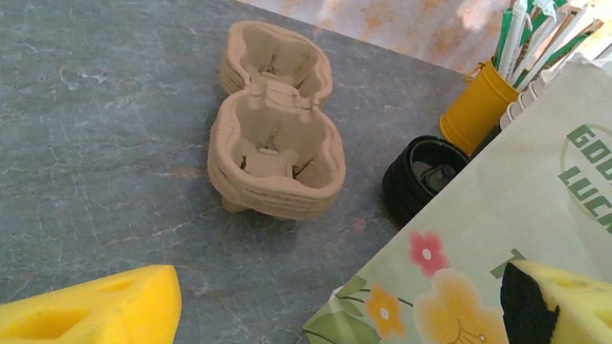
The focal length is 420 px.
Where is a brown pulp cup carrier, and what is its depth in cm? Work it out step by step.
Position in the image: (276, 161)
Endpoints: (219, 113), (336, 129)
Span in pixels = sqrt((336 - 219)^2 + (129 - 113)^2) = 118 px
True span ≈ 10.1 cm
Distance from the camera = focal length * true span / span in pixels = 420 * 10.1 / 118 = 35.9 cm
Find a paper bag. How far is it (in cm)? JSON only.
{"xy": [572, 190], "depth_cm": 14.7}
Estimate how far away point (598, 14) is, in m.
0.749
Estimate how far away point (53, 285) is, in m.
0.254
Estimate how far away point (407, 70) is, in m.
0.667
